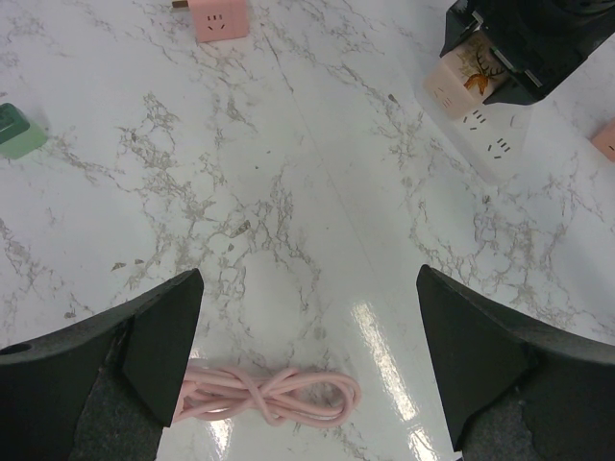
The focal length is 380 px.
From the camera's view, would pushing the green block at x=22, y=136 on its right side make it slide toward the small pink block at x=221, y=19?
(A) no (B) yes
(A) no
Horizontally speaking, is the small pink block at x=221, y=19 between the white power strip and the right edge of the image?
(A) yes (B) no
(B) no
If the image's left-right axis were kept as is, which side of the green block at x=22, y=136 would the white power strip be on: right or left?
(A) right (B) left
(A) right
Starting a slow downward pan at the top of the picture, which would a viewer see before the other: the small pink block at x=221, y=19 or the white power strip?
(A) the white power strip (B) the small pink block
(B) the small pink block
